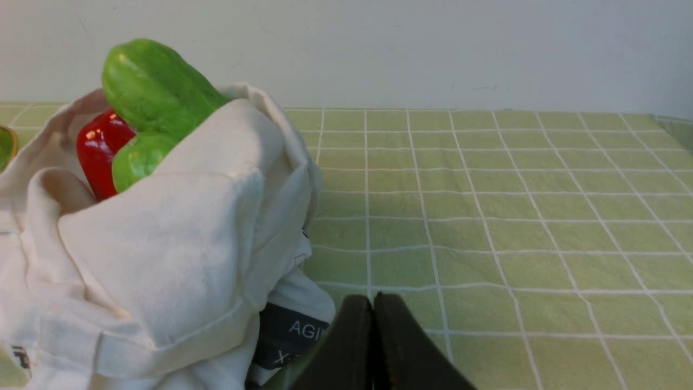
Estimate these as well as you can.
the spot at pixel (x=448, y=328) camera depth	334mm
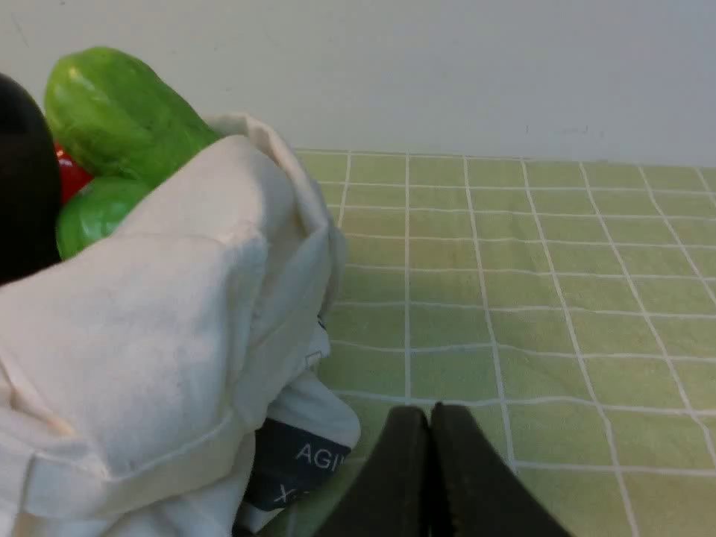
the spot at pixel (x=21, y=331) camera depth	195mm
